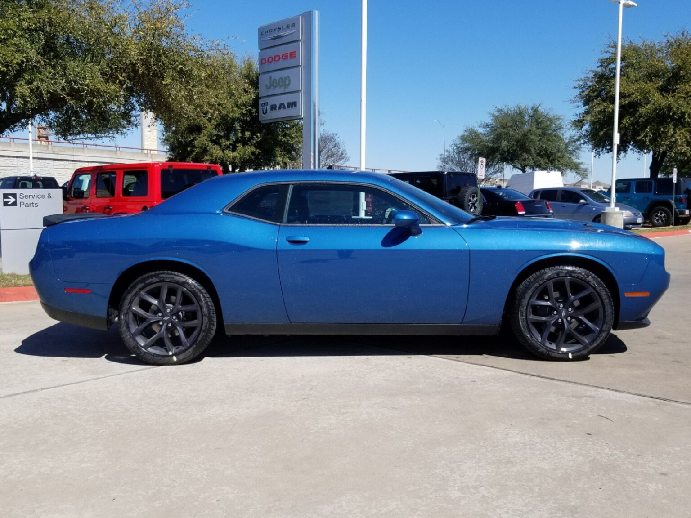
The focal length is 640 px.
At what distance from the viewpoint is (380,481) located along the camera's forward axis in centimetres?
294

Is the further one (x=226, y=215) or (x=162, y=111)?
(x=162, y=111)

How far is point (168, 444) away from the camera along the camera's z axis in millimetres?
3389

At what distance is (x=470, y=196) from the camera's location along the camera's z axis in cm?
1469

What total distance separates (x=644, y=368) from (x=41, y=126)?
16.0m

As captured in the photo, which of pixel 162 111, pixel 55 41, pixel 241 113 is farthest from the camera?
pixel 241 113

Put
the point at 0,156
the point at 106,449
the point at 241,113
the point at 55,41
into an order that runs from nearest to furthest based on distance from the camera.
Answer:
the point at 106,449, the point at 55,41, the point at 241,113, the point at 0,156

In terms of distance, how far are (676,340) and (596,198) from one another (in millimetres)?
17294

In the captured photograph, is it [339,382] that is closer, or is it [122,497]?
[122,497]

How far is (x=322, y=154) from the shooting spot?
5600 centimetres

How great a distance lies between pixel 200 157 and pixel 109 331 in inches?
1037

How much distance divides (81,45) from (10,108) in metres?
1.99

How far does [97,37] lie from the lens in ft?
44.9

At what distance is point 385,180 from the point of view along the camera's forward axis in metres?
5.00

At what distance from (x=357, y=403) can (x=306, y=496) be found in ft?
3.97

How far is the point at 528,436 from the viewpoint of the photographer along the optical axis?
11.3 feet

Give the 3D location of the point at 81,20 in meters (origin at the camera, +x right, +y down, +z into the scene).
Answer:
(-5.50, -4.96, 13.37)

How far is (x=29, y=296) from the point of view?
8.07 meters

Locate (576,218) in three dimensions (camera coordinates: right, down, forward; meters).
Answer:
(7.54, -1.33, 20.95)

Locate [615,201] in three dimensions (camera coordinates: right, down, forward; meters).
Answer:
(10.18, -2.16, 24.17)

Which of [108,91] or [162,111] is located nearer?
[108,91]

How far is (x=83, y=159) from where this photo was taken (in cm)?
4172

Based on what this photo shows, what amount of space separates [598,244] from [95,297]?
379 centimetres
